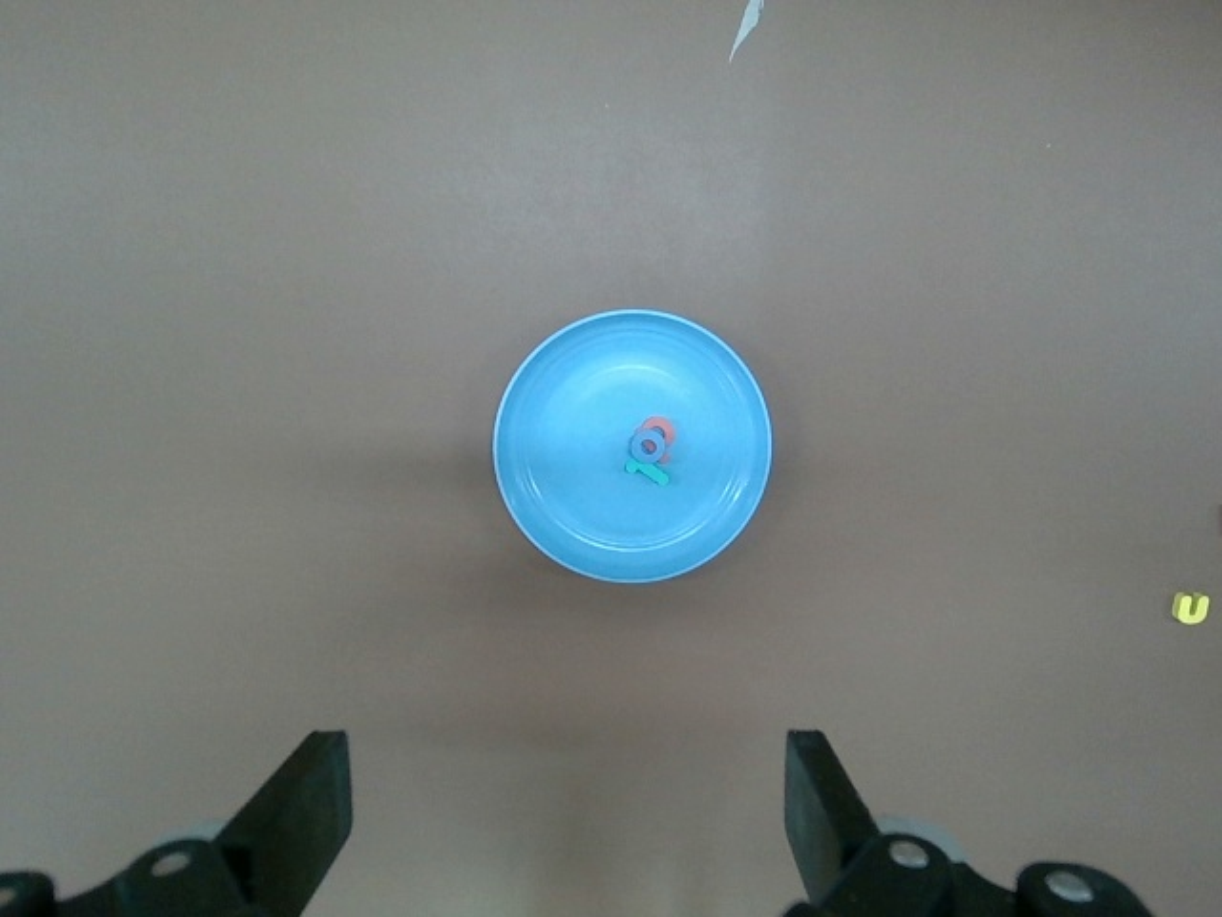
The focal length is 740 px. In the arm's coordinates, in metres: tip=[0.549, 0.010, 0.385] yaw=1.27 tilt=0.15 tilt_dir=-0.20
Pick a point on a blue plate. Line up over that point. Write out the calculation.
Blue plate: at (634, 430)
Spot straight below the gripper: (594, 426)
Error right in the picture ≈ 0.029 m
Error up in the picture ≈ -0.003 m
Picture right, in the arm's axes = (cos(yaw), sin(yaw)) = (cos(1.27), sin(1.27)) = (0.296, 0.955)
Picture up, in the arm's axes = (-sin(yaw), cos(yaw)) = (-0.955, 0.296)
Move = error right · picture right + error up · picture up = 0.029 · (0.296, 0.955) + (-0.003) · (-0.955, 0.296) = (0.011, 0.027) m
New position = tip + move = (0.549, 0.010) + (0.011, 0.027) = (0.560, 0.037) m
Length of the move = √(0.011² + 0.027²) = 0.029 m
Already lined up (within 0.02 m)? 0.029 ≥ 0.02, so no
